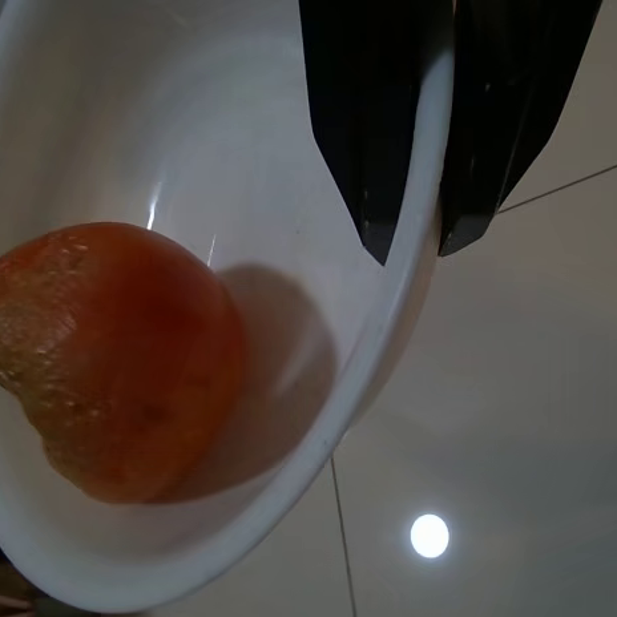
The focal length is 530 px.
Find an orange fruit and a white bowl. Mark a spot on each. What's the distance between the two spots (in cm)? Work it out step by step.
Orange fruit: at (103, 361), depth ≈ 10.9 cm
White bowl: at (103, 533), depth ≈ 11.9 cm
Gap across the image ≈ 4.0 cm
Depth gap = 11.9 - 10.9 = 1.0 cm
Total distance = √(gap across the image² + depth gap²) = √(4.0² + 1.0²) = 4.1 cm
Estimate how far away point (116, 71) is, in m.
0.159
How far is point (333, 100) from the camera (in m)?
0.066
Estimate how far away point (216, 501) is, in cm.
12.1
